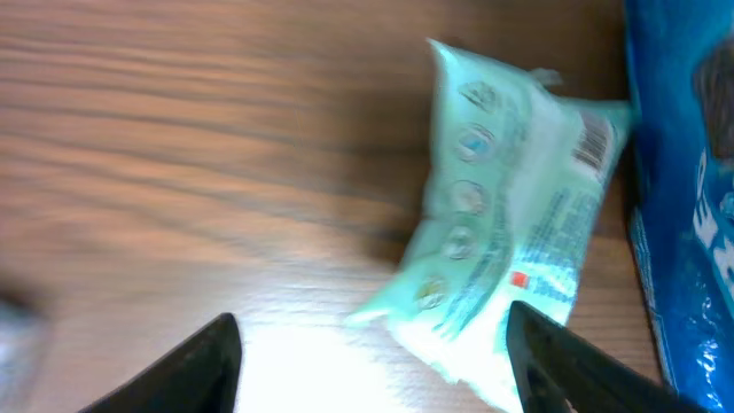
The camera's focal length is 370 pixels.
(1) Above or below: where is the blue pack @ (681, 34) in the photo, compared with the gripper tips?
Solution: Above.
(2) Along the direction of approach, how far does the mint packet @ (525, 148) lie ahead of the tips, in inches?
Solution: 2.1 inches.
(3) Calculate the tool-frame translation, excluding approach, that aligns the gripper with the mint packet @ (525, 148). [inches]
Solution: 2.2 inches right, 1.4 inches up.
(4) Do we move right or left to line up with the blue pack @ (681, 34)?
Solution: Right.
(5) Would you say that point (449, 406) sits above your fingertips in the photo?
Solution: No.
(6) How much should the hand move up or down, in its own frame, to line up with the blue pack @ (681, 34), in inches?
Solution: 2.8 inches up.
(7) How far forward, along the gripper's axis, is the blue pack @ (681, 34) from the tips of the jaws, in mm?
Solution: 70 millimetres.
